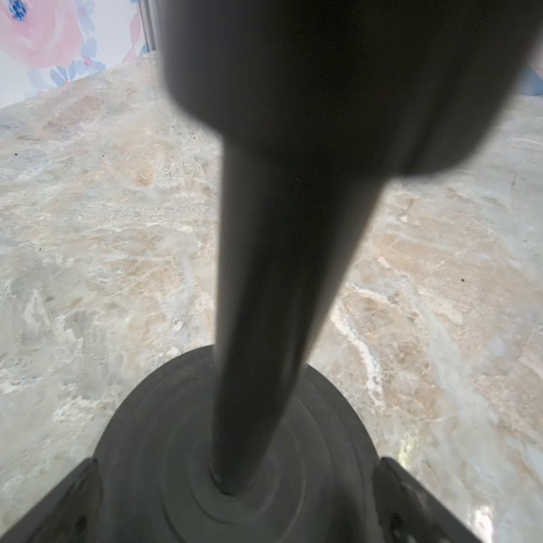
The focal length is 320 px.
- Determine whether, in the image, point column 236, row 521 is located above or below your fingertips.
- Point column 236, row 521 appears below the fingertips in the image.
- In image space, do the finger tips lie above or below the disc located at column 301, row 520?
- In the photo, the finger tips are above the disc located at column 301, row 520.
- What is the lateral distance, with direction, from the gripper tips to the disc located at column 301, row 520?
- The lateral shift required before the jaws line up with the disc located at column 301, row 520 is 0.8 in to the right.
